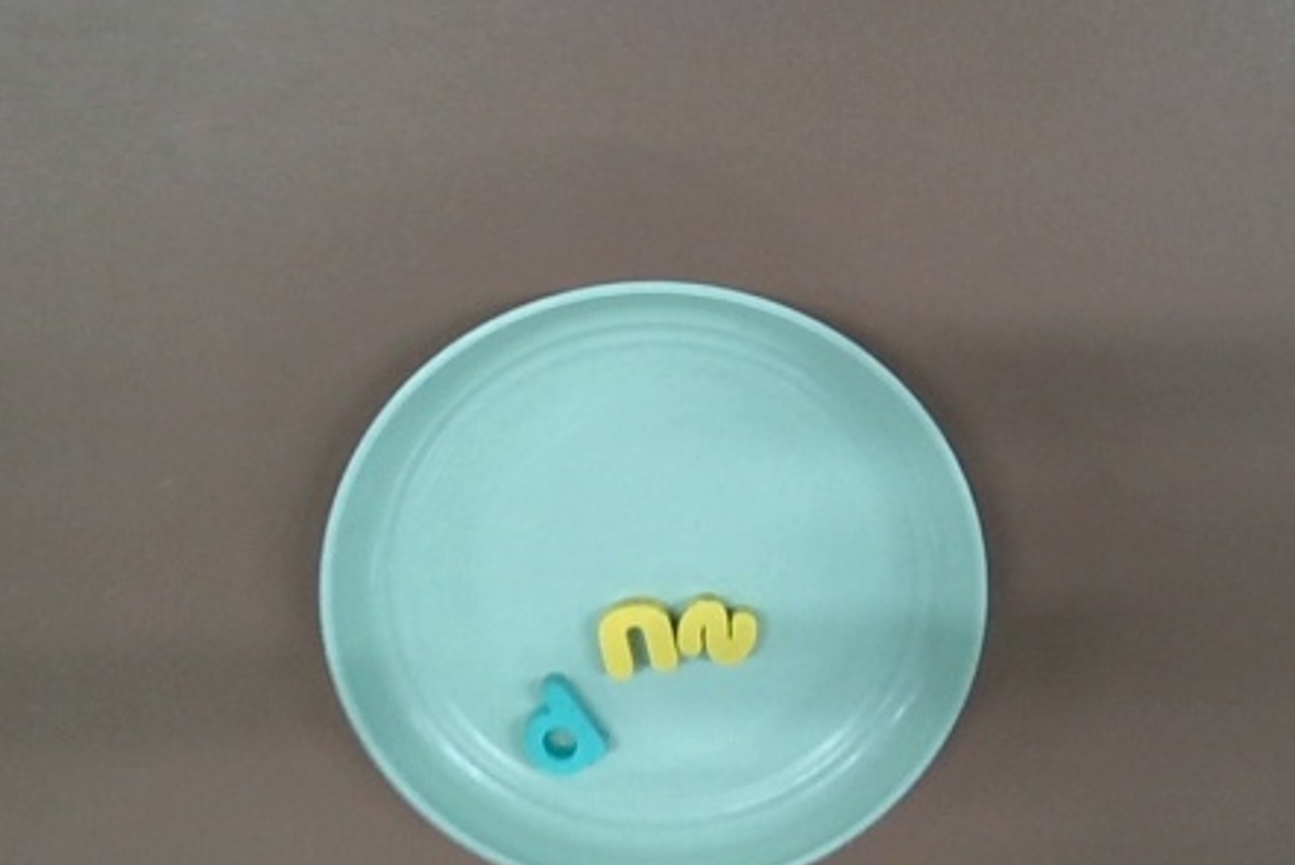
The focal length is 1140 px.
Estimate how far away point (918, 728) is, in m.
0.366
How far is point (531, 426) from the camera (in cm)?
33.9
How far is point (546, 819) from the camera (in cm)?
37.6
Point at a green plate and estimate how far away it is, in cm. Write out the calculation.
Position in the image: (663, 444)
Edges: (323, 589), (985, 589)
Apparent size = 985 − 323 = 662 px
Real size ≈ 19.7 cm
Depth = focal length × real size / apparent size = 1140 × 19.7 / 662 = 33.9 cm
